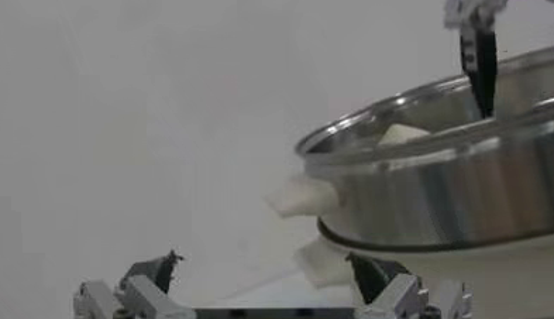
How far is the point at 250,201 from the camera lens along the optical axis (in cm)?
65.7

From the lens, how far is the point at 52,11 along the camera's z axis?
1.863ft

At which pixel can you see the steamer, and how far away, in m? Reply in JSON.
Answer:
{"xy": [520, 178], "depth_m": 0.263}

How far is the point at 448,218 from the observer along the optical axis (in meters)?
0.281

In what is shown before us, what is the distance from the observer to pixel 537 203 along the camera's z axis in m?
0.263

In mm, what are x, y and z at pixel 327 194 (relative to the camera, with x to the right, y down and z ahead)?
(35, 24, 334)

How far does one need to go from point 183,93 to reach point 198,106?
0.025m

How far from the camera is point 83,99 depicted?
0.589 metres

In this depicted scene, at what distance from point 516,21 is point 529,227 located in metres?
0.561

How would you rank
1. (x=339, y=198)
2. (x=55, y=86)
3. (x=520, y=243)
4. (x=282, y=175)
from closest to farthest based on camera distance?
(x=520, y=243) < (x=339, y=198) < (x=55, y=86) < (x=282, y=175)

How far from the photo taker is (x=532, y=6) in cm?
72.2

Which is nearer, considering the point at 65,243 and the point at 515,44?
the point at 65,243

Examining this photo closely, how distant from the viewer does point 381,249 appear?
0.315 meters

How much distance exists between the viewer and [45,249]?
60.3 centimetres

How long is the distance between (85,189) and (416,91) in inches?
17.00

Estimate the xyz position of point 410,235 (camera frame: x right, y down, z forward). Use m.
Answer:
(0.083, 0.047, 0.298)

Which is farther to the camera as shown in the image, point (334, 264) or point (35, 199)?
point (35, 199)

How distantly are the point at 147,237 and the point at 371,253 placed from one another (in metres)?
0.396
